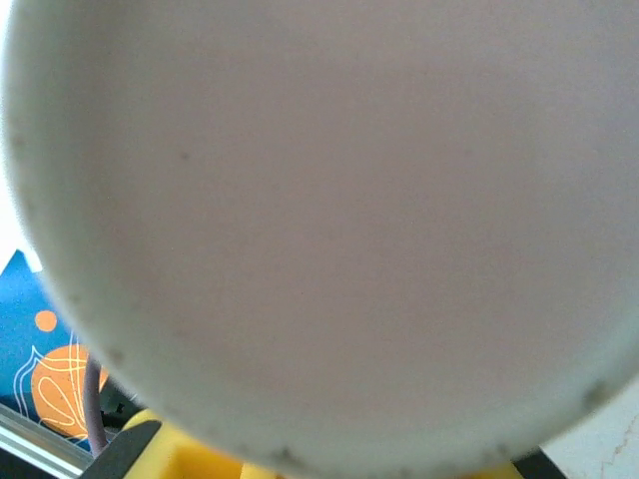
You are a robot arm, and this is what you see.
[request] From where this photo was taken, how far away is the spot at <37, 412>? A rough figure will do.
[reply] 63 cm
